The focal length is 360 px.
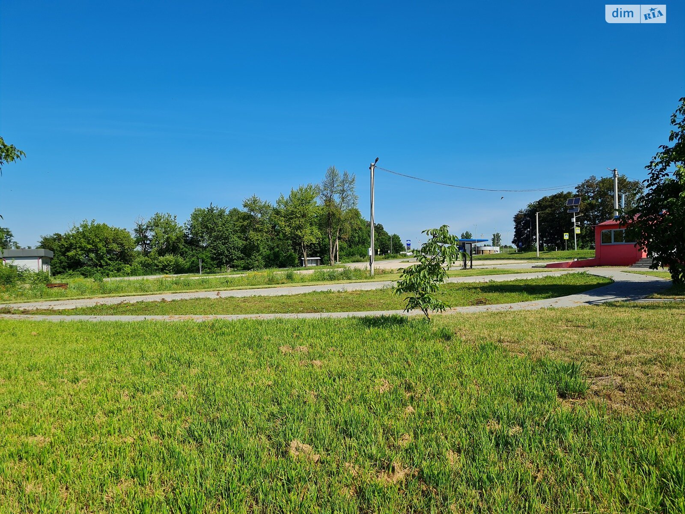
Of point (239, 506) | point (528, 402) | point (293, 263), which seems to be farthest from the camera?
point (293, 263)

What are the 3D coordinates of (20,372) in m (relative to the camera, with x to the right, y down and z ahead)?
(-4.71, 1.69, 5.21)

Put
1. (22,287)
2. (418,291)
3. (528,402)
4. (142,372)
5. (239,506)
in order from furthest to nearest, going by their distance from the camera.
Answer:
(22,287), (418,291), (142,372), (528,402), (239,506)

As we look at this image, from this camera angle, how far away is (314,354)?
221 inches

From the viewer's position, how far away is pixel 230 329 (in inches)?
313

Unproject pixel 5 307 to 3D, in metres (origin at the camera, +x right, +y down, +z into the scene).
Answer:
(-13.94, 2.10, 14.75)

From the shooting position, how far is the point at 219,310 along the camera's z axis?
1233 cm

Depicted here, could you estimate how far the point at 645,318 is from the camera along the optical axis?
769 centimetres

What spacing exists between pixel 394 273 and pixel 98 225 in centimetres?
4375

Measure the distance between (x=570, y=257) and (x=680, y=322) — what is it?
42.9 metres

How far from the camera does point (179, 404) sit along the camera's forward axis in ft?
12.5

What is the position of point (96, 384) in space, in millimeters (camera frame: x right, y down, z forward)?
(-3149, 1628, 4570)

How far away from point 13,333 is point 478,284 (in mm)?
17266

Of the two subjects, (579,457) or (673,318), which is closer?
(579,457)

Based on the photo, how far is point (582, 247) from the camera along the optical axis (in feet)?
208

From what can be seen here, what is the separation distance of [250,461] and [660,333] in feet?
24.1

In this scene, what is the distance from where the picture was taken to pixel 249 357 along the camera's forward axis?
222 inches

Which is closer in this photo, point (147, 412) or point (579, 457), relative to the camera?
point (579, 457)

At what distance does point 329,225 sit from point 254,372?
181 feet

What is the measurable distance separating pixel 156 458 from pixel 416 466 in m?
2.02

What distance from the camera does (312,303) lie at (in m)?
13.2

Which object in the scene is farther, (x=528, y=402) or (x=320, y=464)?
(x=528, y=402)

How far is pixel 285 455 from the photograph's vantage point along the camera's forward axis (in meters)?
2.81
